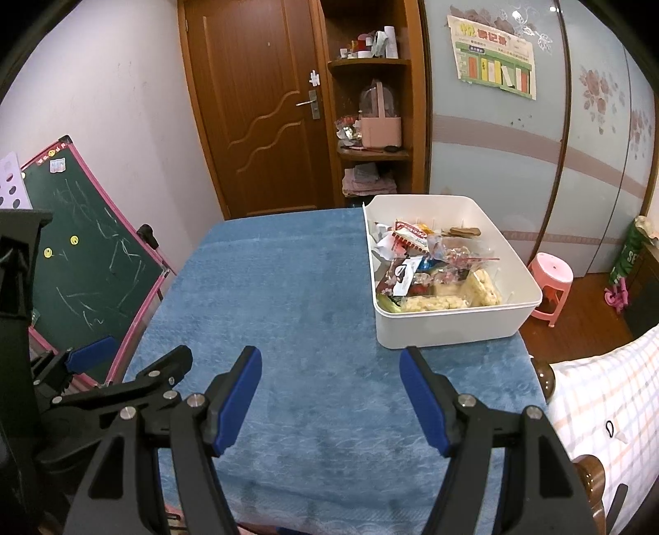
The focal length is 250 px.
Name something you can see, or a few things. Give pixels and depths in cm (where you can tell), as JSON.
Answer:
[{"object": "checked fabric", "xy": [609, 395]}, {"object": "bin", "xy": [448, 329], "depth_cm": 28.4}, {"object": "pink stool", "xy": [550, 279]}]

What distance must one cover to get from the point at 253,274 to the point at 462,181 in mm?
925

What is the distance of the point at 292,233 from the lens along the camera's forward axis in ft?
1.899

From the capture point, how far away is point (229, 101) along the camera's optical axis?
1190mm

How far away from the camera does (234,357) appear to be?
0.345 meters

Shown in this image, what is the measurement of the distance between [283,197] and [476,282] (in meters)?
1.596

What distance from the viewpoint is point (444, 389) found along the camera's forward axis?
8.1 cm

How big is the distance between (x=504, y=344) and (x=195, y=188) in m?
1.697

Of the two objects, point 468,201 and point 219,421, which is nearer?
point 219,421

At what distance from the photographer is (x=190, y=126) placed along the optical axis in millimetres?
1205

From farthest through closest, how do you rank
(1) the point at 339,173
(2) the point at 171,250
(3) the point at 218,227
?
(1) the point at 339,173 > (2) the point at 171,250 > (3) the point at 218,227

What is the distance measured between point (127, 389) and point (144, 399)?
0.014 m

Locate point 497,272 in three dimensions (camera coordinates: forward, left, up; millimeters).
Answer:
(374, -296, 20)

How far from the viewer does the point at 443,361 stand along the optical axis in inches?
11.97

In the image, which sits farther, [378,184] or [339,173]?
[339,173]

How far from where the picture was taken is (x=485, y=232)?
41.0 centimetres

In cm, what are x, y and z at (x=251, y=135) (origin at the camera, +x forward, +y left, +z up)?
(136.3, 50.7, 95.7)

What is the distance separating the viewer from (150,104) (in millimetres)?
800
